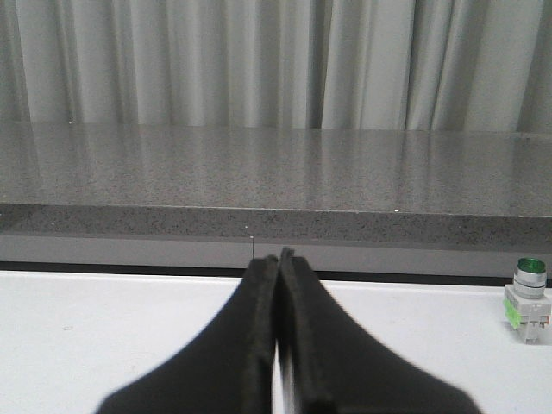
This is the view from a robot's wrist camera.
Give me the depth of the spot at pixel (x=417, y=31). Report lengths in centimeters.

105.5 cm

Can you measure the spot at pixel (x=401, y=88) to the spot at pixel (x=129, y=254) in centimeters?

79.8 cm

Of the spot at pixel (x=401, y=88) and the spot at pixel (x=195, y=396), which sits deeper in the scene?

The spot at pixel (x=401, y=88)

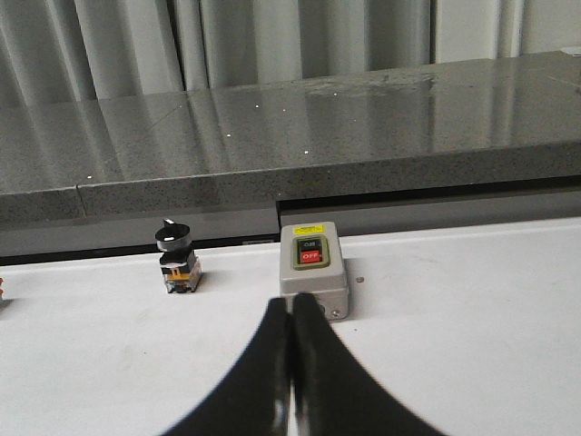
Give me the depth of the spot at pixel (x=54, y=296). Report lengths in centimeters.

48.3 cm

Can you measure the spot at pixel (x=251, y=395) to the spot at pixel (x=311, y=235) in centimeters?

36.7 cm

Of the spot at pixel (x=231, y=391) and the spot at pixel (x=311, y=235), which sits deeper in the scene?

The spot at pixel (x=311, y=235)

